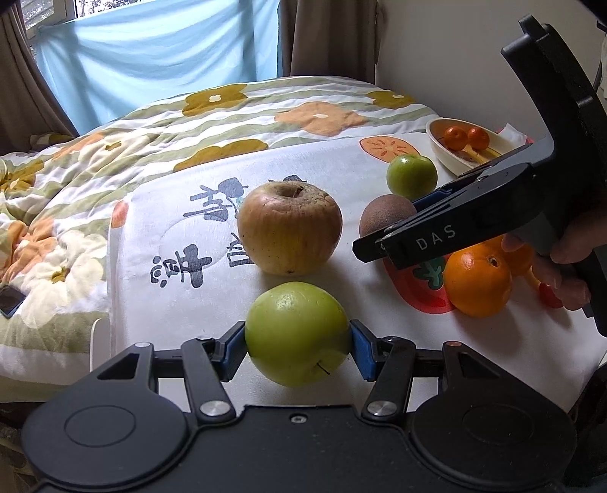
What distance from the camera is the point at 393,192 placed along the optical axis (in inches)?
10.57

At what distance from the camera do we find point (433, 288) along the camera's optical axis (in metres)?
0.210

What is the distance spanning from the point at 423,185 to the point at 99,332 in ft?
0.972

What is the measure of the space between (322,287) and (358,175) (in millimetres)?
161

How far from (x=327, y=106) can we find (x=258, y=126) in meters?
0.302

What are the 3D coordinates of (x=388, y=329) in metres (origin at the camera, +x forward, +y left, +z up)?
(0.189, -0.063, -0.047)

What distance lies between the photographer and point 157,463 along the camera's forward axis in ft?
0.130

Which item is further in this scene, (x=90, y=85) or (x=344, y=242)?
(x=90, y=85)

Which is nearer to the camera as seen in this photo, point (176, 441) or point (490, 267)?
point (176, 441)

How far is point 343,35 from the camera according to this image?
1.159m

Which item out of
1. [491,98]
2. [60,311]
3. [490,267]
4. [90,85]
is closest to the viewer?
[490,267]

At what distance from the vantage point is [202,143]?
0.745 metres

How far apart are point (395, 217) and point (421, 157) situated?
105 mm

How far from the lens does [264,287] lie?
0.698ft

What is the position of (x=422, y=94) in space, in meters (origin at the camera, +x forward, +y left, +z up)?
(1.090, -0.598, 0.812)

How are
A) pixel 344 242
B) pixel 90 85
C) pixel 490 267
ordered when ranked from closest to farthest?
pixel 490 267 → pixel 344 242 → pixel 90 85

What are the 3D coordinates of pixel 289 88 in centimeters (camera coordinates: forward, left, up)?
(101.1, 3.7, 72.3)

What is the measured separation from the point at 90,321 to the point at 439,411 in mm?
515

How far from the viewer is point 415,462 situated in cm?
4.3

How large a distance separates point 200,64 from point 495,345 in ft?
5.374

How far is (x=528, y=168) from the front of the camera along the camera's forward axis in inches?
3.21

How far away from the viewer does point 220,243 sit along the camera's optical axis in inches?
9.49

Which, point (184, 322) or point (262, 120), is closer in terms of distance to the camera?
point (184, 322)
